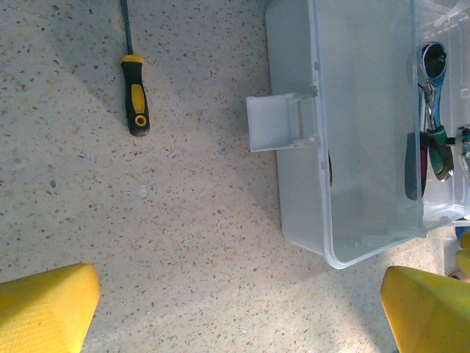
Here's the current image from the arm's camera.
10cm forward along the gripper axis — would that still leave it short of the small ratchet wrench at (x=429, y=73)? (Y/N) Y
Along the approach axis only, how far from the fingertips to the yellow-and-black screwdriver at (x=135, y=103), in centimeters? 14.9
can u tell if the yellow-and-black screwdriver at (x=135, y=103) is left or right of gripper left
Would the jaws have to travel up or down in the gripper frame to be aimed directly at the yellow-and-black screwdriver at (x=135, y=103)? up
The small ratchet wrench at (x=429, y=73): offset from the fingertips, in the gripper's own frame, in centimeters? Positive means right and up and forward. 17.1, 3.9, 20.6
